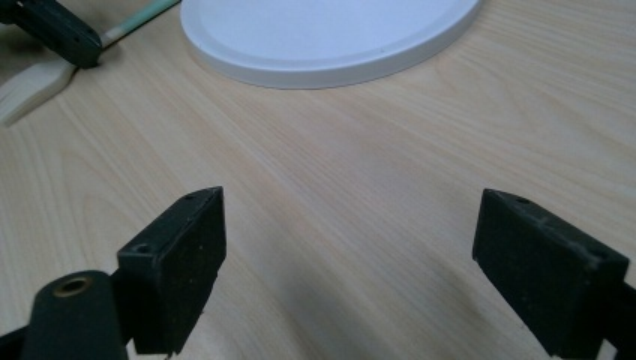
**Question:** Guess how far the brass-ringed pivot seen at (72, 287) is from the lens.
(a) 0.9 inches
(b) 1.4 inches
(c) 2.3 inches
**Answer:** (c) 2.3 inches

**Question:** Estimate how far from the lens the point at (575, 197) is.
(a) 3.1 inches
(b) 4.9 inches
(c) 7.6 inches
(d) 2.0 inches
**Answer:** (b) 4.9 inches

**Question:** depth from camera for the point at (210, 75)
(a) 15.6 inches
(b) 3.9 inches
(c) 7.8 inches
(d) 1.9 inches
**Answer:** (c) 7.8 inches

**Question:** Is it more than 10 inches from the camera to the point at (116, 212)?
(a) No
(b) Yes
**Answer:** (a) No

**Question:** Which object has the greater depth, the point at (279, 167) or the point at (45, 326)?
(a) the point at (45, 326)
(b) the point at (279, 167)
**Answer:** (b) the point at (279, 167)

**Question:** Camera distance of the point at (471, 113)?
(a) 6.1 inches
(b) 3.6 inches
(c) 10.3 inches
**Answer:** (a) 6.1 inches

